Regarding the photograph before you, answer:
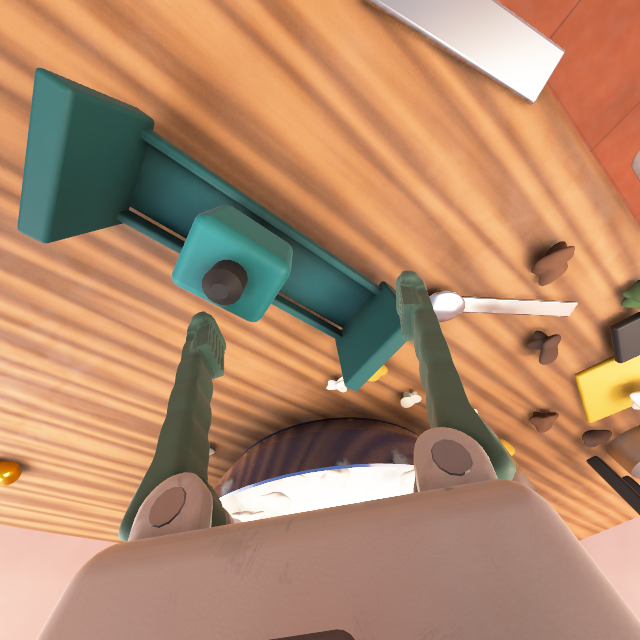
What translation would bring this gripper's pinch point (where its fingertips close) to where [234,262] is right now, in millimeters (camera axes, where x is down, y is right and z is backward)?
(-31, -46, 17)

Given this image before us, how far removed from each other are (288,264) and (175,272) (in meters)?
0.074

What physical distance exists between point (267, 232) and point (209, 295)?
0.261 feet

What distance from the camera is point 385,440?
339 mm

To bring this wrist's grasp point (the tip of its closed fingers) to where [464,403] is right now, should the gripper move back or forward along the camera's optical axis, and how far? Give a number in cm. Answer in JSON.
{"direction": "back", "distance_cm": 9.7}

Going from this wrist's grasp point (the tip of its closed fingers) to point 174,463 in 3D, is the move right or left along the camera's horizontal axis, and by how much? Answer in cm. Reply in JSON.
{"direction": "left", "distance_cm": 3.8}

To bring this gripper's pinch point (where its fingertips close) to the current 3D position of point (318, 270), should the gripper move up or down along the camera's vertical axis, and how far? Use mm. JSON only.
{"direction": "up", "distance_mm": 45}

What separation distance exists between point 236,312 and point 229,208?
0.080 meters

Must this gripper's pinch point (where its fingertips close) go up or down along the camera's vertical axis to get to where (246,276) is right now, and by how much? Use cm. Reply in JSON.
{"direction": "up", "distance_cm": 2.2}

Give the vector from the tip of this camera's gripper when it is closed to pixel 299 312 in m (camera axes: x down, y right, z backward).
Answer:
(-0.002, -0.013, -0.087)

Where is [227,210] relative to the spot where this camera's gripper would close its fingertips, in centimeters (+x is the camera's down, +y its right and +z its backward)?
(-7.3, -5.8, -0.4)

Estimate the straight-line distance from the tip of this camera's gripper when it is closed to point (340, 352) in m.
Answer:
0.106

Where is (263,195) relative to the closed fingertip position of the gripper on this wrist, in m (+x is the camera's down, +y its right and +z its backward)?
(-0.112, -0.045, -0.059)

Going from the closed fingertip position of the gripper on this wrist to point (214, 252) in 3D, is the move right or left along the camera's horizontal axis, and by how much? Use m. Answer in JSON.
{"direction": "left", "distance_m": 0.058}

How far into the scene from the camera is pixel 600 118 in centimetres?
80.9

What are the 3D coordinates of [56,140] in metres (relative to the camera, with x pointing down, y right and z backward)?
(-0.093, -0.137, -0.128)

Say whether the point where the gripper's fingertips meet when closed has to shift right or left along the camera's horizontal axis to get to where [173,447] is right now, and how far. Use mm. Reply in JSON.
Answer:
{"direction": "left", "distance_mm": 41}

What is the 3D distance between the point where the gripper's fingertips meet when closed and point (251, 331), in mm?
156

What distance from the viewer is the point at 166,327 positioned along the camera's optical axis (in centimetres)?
30.0

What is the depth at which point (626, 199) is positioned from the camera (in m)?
0.944
